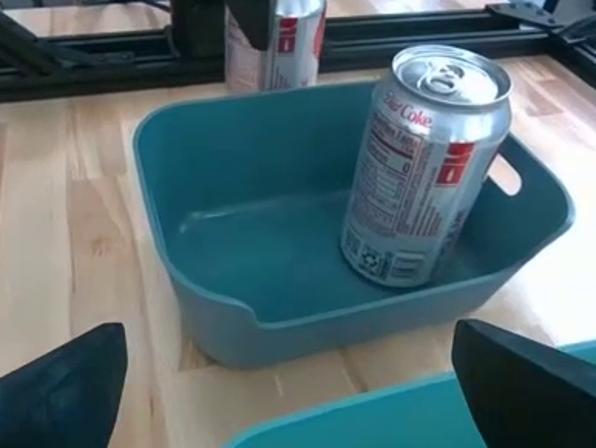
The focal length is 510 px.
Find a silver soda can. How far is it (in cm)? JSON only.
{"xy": [440, 113], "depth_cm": 22.0}
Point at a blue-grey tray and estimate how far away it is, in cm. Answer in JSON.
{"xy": [246, 156], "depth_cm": 31.6}
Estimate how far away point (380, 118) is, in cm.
23.6
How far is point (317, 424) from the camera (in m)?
0.17
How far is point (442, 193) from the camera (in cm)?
24.0
